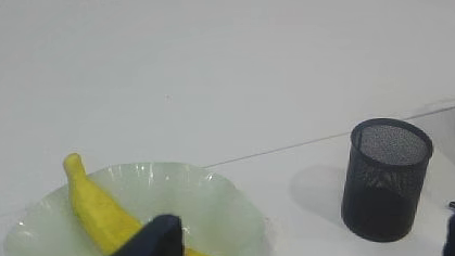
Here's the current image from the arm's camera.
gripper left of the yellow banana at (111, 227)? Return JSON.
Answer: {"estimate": false}
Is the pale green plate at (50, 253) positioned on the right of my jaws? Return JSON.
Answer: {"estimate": false}
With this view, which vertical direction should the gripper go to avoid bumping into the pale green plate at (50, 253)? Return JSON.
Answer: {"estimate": "up"}
